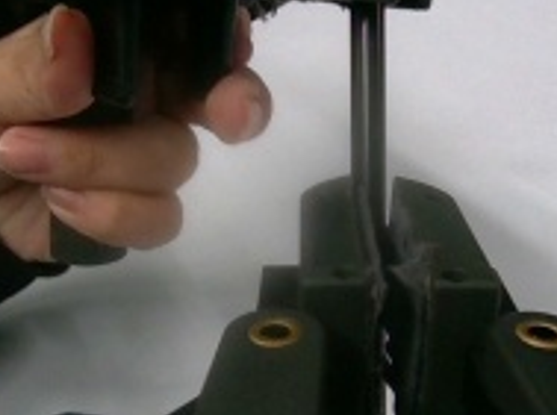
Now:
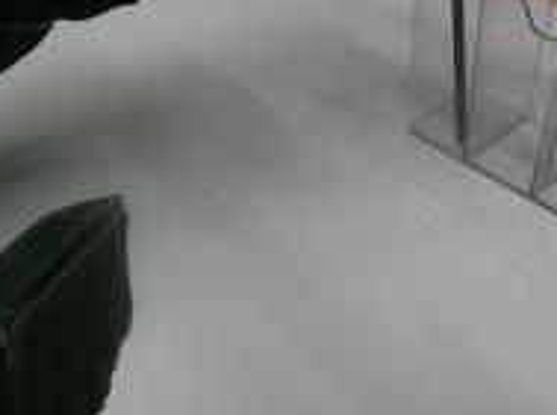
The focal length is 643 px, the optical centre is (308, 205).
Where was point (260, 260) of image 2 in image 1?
hidden
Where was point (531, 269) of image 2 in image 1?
out of view
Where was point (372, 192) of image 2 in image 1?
out of view
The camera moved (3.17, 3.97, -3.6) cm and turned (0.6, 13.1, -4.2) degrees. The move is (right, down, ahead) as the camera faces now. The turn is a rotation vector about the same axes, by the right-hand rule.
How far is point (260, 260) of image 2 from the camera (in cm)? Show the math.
Same point in image 1: hidden, so can't triangulate
Estimated depth ≈ 29.9 cm
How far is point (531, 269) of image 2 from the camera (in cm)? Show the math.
Same point in image 1: out of view, so can't triangulate
Estimated depth ≈ 28.4 cm
